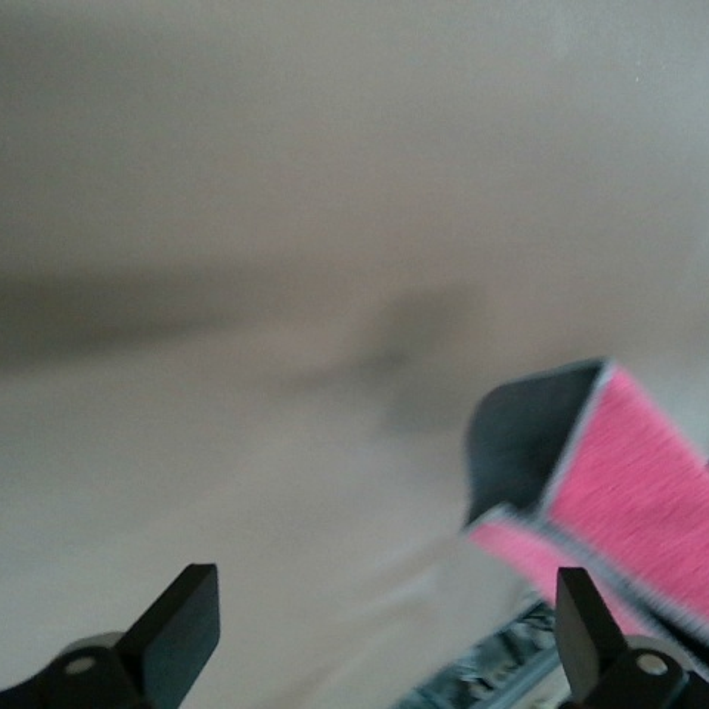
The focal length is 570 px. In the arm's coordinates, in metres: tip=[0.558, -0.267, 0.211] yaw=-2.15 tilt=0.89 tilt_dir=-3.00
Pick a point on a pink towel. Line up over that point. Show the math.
Pink towel: at (588, 480)
Going straight down, the gripper lands at: (140, 277)
Offset right in the image ≈ 0.134 m
Offset up in the image ≈ -0.087 m
Image right, in the arm's axes = (cos(yaw), sin(yaw)) = (cos(-2.15), sin(-2.15)) = (-0.547, -0.837)
Image up, in the arm's axes = (-sin(yaw), cos(yaw)) = (0.837, -0.547)
Move = offset right × image right + offset up × image up = 0.134 × (-0.547, -0.837) + (-0.087) × (0.837, -0.547) = (-0.146, -0.065) m
Target = tip + move = (0.558, -0.267) + (-0.146, -0.065) = (0.412, -0.332) m
Length of the move = √((-0.146)² + (-0.065)²) = 0.160 m
Lined up before the move (within 0.02 m)? 0.160 ≥ 0.02, so no
